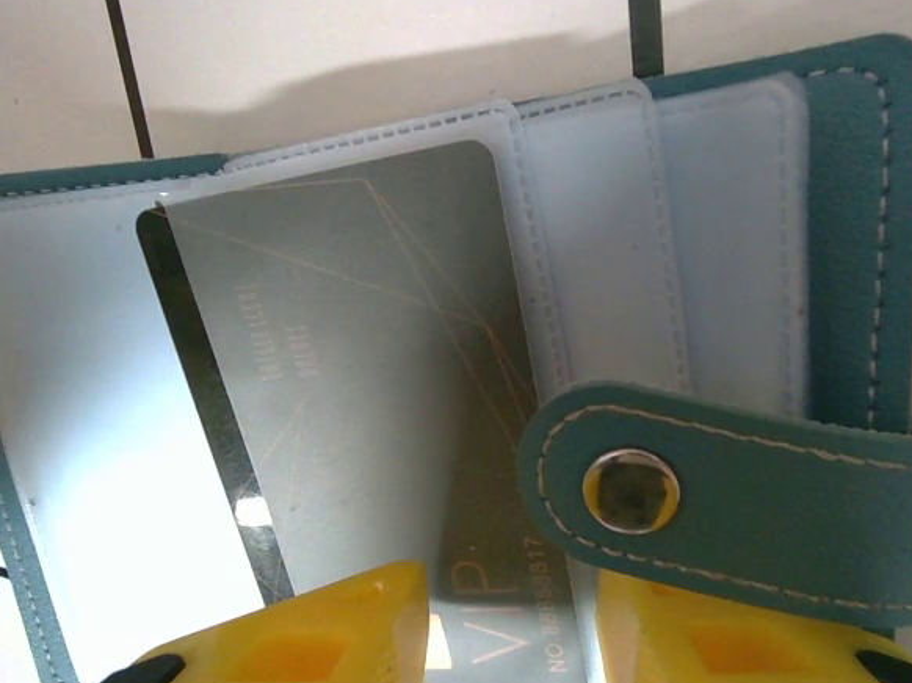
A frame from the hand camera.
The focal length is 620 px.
<question>Need to align with the teal strap near (752, 505): what's my horizontal and vertical correction?</question>
<answer>Move 2.3 cm to the right and 3.2 cm up.</answer>
<question>Report the horizontal and vertical correction that brings the gripper in line with the grey card near (378, 372).</question>
<answer>Slide 1.9 cm to the left and 3.2 cm up.</answer>
<question>Advance the TCP 2 cm along its approach direction: would it remain short of the grey card near (378, 372)?</question>
<answer>no</answer>
